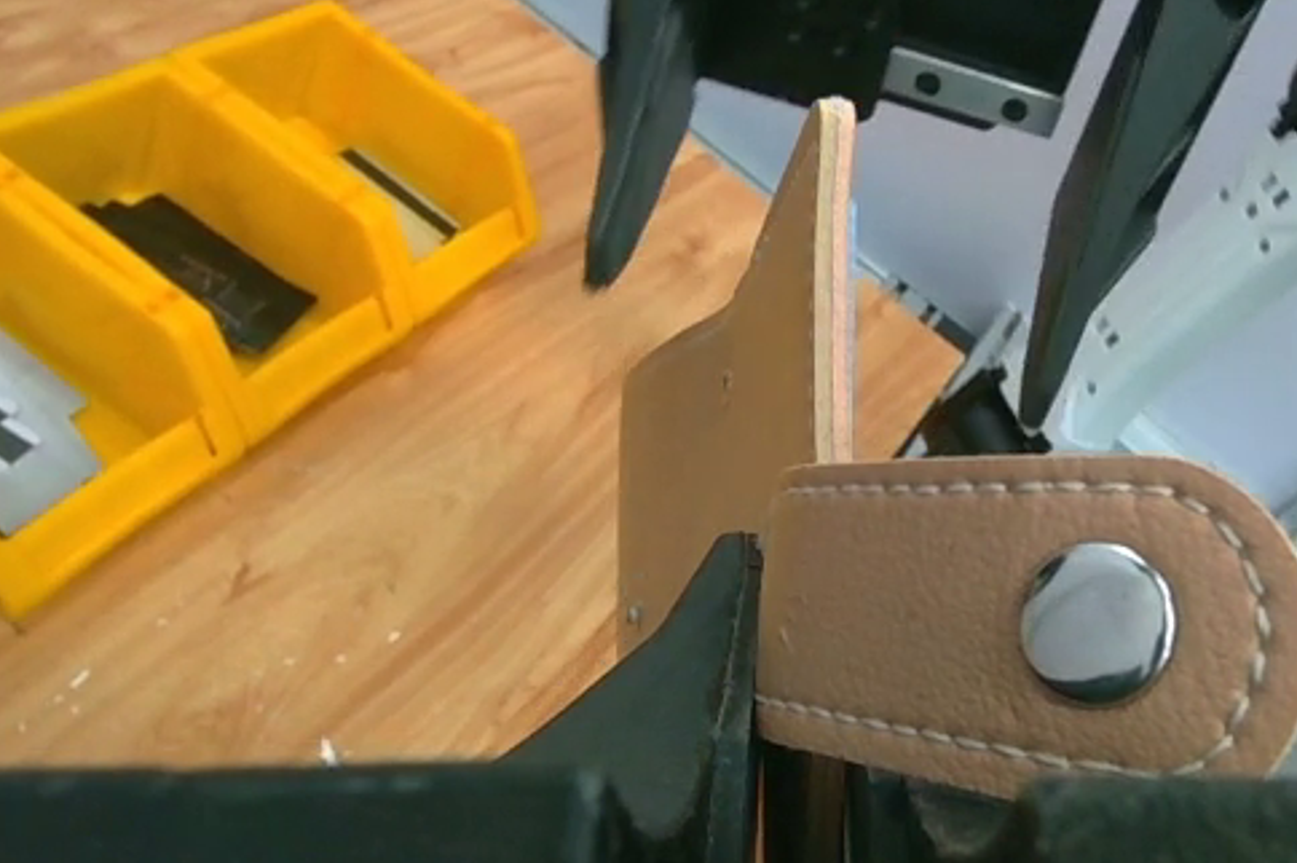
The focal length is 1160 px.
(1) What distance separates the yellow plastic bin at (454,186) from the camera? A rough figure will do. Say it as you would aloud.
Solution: seventy-one centimetres
